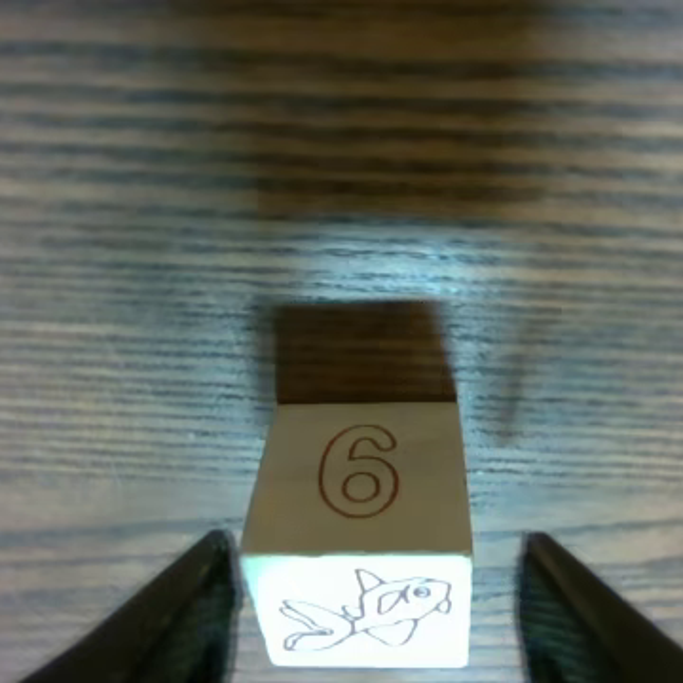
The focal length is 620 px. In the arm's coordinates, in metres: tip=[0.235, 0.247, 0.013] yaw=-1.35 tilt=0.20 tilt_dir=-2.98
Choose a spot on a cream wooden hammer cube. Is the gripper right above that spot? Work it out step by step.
Cream wooden hammer cube: at (355, 547)
Where the gripper would land: (372, 564)
Gap right in the picture ≈ -0.003 m
Gap up in the picture ≈ 0.016 m
Picture right, in the arm's axes = (cos(yaw), sin(yaw)) = (cos(-1.35), sin(-1.35)) = (0.219, -0.976)
Picture up, in the arm's axes = (-sin(yaw), cos(yaw)) = (0.976, 0.219)
Move = gap right * picture right + gap up * picture up = -0.003 * (0.219, -0.976) + 0.016 * (0.976, 0.219) = (0.015, 0.006) m
Target = tip + move = (0.235, 0.247) + (0.015, 0.006) = (0.250, 0.253) m
Length of the move = sqrt(0.015^2 + 0.006^2) = 0.016 m
Lined up (within 0.02 m)? 0.016 < 0.02, so yes
